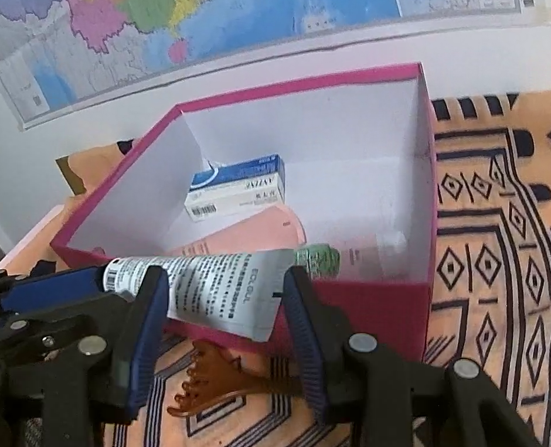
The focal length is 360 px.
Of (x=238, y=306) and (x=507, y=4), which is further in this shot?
(x=507, y=4)

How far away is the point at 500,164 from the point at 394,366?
0.339 meters

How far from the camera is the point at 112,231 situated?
0.335 metres

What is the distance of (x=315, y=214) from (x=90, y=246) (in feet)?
0.719

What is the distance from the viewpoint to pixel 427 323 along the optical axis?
165 millimetres

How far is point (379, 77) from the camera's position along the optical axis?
0.315 m

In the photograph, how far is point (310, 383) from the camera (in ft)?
0.274

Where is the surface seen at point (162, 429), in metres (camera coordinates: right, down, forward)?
(-0.077, 0.155, 0.226)

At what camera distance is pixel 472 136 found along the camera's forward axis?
32.9cm

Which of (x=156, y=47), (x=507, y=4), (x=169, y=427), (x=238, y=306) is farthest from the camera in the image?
(x=156, y=47)

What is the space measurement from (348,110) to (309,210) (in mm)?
109

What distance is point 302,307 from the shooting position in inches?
3.94

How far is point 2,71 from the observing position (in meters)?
0.555

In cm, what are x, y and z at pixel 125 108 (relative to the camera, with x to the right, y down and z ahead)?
(-23.5, -18.1, 51.2)

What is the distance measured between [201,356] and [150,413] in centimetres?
6.3

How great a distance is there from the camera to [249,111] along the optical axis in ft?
1.287

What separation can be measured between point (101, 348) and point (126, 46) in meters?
0.477

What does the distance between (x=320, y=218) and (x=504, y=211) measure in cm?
18.2

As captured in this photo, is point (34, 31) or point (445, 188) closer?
point (445, 188)

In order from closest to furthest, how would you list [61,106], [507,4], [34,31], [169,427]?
[169,427]
[507,4]
[34,31]
[61,106]

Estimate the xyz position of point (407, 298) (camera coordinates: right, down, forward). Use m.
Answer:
(0.060, 0.034, 0.153)

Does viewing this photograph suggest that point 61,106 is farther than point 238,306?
Yes

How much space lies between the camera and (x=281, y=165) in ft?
1.346
